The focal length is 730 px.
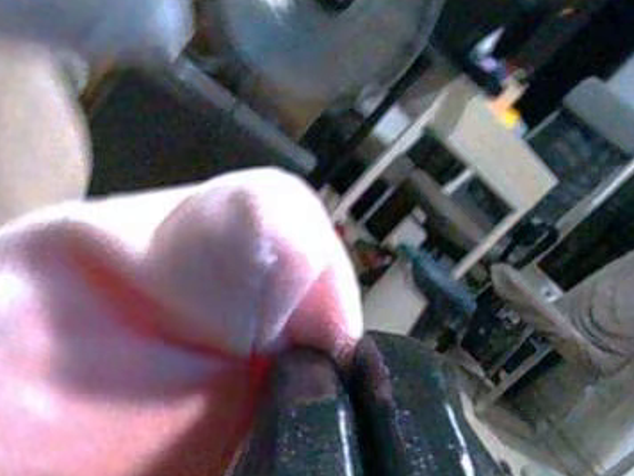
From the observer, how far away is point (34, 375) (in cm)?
9.5

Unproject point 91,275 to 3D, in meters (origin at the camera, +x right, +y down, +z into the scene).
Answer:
(-0.031, 0.005, 0.099)

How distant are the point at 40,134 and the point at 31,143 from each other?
19 mm

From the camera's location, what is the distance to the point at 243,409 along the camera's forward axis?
94 mm

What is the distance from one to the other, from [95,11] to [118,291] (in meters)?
0.215

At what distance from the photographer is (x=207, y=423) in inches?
3.73

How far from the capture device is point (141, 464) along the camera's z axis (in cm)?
9.3

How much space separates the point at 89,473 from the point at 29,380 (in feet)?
0.050

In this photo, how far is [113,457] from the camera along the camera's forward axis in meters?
0.093

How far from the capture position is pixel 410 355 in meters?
0.085

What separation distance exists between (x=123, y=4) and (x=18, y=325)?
0.211 meters

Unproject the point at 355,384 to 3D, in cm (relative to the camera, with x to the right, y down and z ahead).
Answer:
(0.4, 1.7, 8.4)

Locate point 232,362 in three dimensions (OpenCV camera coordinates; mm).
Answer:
(-11, 17, 94)

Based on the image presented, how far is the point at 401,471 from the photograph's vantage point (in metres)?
0.065

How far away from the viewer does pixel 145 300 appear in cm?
9.6

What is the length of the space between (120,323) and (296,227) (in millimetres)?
28

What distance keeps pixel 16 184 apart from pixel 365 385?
334 mm

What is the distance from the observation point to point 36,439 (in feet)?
0.301
